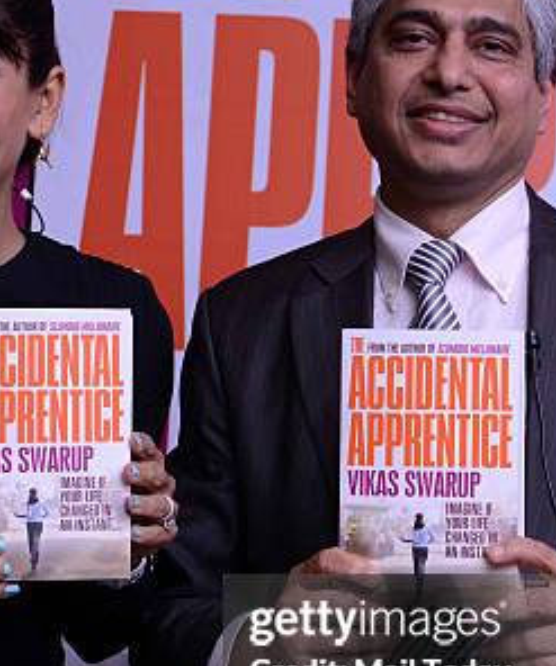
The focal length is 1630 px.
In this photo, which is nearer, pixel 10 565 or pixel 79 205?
pixel 10 565

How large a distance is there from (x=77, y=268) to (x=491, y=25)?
1.73 ft

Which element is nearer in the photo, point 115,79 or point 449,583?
point 449,583

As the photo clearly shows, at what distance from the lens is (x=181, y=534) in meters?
1.78

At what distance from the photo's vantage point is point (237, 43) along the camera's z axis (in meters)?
3.03

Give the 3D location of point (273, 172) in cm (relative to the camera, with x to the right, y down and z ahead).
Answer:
(-1, -29, 300)

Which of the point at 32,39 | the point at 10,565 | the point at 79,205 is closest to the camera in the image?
the point at 10,565

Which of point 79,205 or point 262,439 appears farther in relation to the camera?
point 79,205

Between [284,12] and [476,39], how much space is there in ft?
4.23

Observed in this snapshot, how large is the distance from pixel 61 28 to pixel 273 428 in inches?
57.8

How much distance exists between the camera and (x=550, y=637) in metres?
1.49

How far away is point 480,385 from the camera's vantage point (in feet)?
4.94

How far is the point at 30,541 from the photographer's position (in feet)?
4.82

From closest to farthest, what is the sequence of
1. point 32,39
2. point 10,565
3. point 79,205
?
1. point 10,565
2. point 32,39
3. point 79,205

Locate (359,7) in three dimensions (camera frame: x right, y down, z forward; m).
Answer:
(0.09, -0.37, 1.88)

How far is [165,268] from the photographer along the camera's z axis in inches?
118

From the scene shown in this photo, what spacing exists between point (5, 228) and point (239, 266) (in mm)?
1221

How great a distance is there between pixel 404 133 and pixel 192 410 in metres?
0.39

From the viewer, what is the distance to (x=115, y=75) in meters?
3.02

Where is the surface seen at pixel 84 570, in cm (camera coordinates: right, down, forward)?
(-18, 22, 149)

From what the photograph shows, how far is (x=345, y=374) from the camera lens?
1.53m

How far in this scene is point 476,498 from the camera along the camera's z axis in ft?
4.91

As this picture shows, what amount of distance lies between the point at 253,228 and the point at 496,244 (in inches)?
49.2
